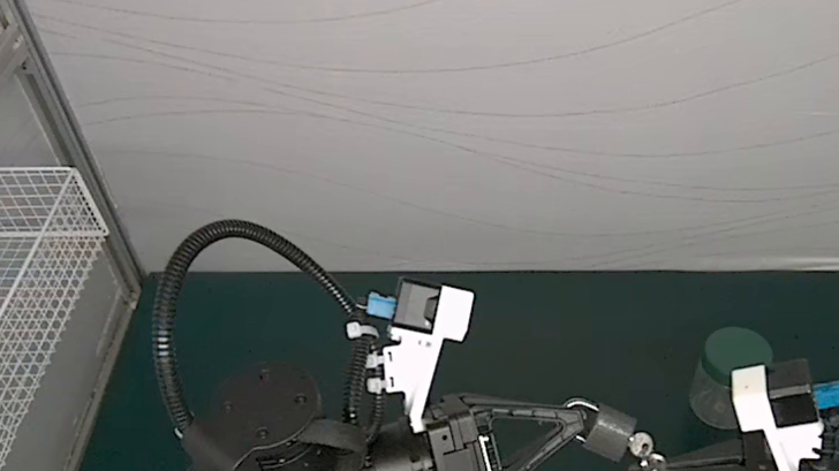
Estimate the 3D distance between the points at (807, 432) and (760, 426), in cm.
2.9
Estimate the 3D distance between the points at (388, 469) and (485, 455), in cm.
6.0
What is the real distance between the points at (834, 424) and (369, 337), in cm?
29.2
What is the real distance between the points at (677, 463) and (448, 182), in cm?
65.1
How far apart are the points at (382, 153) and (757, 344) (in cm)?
53.9
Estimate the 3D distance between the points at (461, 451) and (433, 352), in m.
0.07
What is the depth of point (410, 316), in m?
0.51
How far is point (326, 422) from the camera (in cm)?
43.7
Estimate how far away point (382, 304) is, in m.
0.52
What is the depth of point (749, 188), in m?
1.16
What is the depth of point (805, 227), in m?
1.23
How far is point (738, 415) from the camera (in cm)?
51.5
